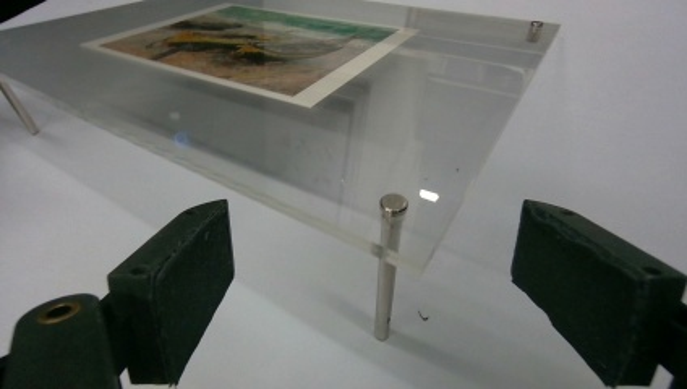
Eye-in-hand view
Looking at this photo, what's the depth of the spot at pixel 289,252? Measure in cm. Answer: ~17.0 centimetres.
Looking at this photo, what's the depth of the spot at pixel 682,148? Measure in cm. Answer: ~17.3 centimetres.
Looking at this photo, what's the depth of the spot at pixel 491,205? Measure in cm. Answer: ~16.9 centimetres.
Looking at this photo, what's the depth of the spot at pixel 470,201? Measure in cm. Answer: ~17.2 centimetres.
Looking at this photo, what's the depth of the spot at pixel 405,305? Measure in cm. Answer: ~14.6 centimetres.
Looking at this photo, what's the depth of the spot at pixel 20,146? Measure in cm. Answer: ~25.8 centimetres.
